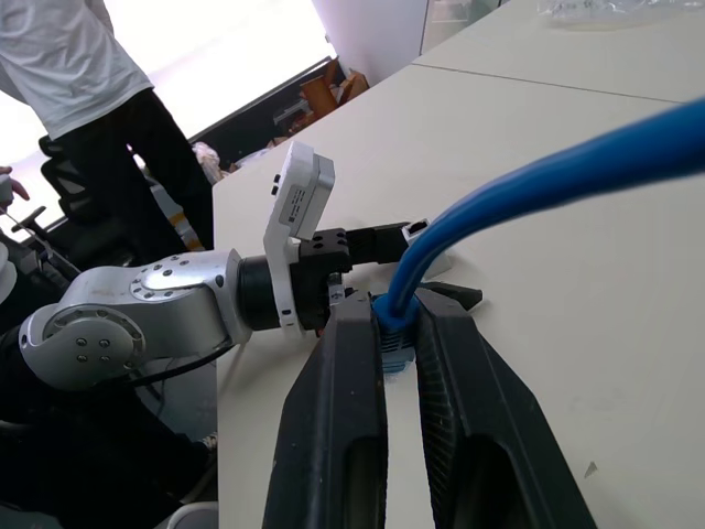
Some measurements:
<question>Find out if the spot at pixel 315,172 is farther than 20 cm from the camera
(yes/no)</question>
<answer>Yes</answer>
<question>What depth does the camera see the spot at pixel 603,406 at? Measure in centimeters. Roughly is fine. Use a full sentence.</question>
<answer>The camera sees the spot at pixel 603,406 at a depth of 20 cm.</answer>
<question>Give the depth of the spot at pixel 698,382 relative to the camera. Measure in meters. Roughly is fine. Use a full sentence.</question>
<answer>In camera coordinates, the spot at pixel 698,382 has a depth of 0.19 m.</answer>
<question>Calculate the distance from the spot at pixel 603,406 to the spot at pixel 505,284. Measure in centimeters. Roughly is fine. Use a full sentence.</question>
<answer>The Euclidean distance from the spot at pixel 603,406 to the spot at pixel 505,284 measures 10 cm.</answer>
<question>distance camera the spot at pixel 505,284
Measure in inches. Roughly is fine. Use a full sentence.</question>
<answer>Measured from the camera, the spot at pixel 505,284 is 12 in away.</answer>
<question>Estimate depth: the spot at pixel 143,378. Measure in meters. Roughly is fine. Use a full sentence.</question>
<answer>The depth of the spot at pixel 143,378 is 0.30 m.</answer>
